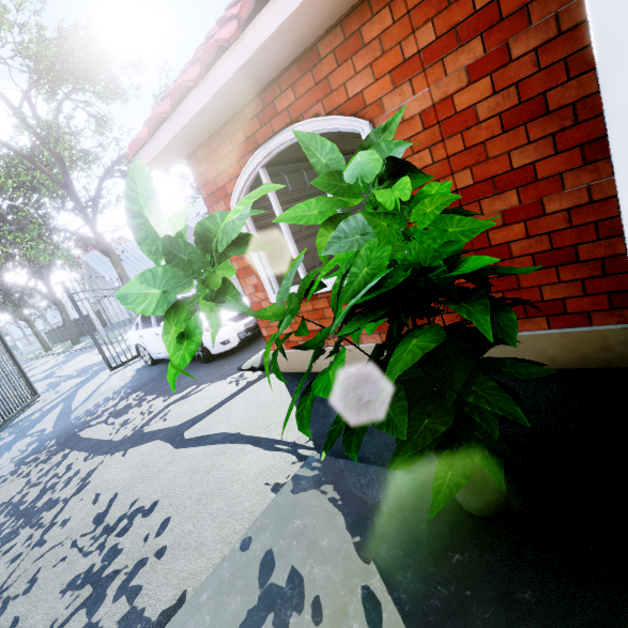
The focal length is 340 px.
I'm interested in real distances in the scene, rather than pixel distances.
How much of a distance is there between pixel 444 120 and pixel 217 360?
231 inches

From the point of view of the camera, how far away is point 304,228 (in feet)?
18.4

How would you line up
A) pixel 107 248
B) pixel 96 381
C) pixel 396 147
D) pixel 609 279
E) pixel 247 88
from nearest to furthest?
pixel 396 147, pixel 609 279, pixel 247 88, pixel 96 381, pixel 107 248

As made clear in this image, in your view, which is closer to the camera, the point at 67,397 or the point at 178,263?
the point at 178,263

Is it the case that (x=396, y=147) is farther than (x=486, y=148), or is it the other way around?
(x=486, y=148)

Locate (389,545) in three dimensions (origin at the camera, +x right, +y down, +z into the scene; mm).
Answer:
(332, 1013, 1511)

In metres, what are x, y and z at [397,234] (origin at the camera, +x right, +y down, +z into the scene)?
(0.29, -0.28, 1.19)

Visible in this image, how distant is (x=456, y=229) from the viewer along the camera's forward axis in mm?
1089

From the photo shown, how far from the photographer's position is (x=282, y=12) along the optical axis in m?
2.38

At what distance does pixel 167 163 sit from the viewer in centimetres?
423

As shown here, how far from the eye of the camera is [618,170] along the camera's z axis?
0.57 m

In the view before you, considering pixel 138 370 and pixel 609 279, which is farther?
pixel 138 370

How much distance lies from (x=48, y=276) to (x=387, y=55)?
3471 centimetres

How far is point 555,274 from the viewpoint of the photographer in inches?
99.0

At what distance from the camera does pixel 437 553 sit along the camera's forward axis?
1.40 meters

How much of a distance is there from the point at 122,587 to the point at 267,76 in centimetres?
417

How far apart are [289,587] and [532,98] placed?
3162 mm

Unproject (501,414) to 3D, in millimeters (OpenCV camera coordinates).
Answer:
(541, 290, 1001)

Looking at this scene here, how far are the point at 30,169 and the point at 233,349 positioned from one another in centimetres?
1745

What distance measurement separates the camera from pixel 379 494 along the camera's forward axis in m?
2.05

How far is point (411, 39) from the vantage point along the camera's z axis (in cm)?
243

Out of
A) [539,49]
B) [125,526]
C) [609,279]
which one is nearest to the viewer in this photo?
[539,49]

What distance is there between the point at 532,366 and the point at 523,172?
1780 mm
